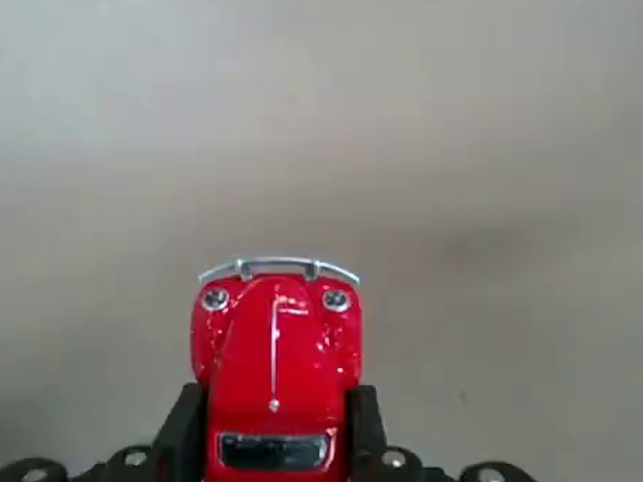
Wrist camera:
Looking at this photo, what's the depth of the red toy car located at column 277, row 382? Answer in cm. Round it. 13 cm.
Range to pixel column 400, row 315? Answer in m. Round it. 0.33 m.
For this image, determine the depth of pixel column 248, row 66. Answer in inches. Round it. 11 in.
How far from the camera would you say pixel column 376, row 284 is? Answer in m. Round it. 0.32 m.
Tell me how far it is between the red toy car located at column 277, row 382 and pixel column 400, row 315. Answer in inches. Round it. 8 in.
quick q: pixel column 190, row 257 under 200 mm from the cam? No.
